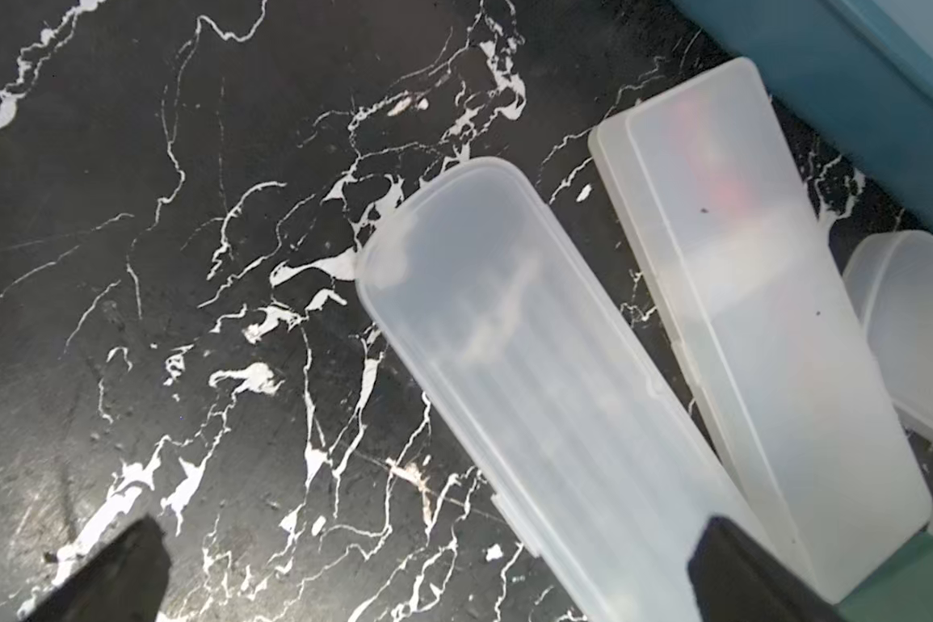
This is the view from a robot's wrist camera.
**What side-to-side motion aligns the claw with the blue box located at [852, 60], in centimeters? Roughly is fine. Number only. Count left as positive.**
-15

**What is the current distance between the fingertips and the green case located at [910, 606], in centimeters? Roughly is fine. Number only.**
25

**How big a vertical shift, in the end effector's frame, aims the gripper at the blue box located at [852, 60], in centimeters? Roughly is fine. Number only. Count down as positive.**
-5

**Along the direction of approach, how far does the blue box located at [852, 60] lie ahead of the tips, in centimeters? Roughly is fine. Number only.**
14

